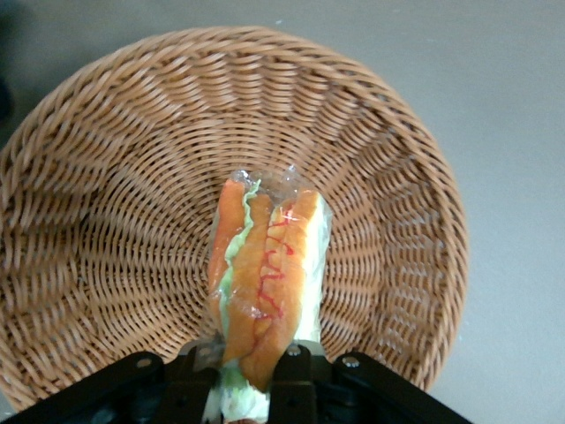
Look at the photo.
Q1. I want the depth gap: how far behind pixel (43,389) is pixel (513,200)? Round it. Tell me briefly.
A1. About 8 cm.

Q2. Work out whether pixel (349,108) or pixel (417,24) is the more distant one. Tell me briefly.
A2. My answer is pixel (417,24).

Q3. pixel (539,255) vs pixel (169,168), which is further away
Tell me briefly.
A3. Looks like pixel (539,255).

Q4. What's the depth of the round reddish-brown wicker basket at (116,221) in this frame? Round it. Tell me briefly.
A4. About 23 cm.

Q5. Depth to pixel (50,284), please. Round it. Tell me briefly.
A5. That's 21 cm.

